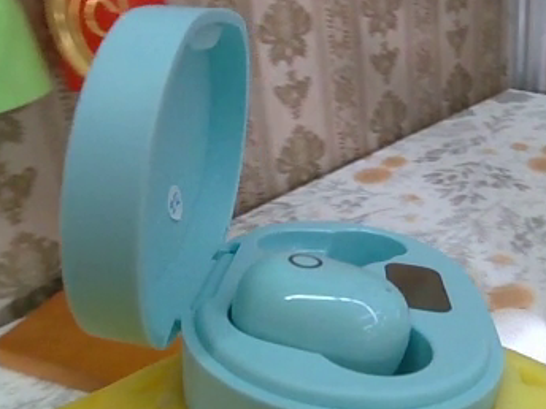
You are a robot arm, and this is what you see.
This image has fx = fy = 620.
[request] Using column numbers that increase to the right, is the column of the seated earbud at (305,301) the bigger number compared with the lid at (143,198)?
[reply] yes
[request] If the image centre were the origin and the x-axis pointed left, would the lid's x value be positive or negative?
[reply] positive
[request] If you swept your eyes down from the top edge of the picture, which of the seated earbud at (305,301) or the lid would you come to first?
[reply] the lid
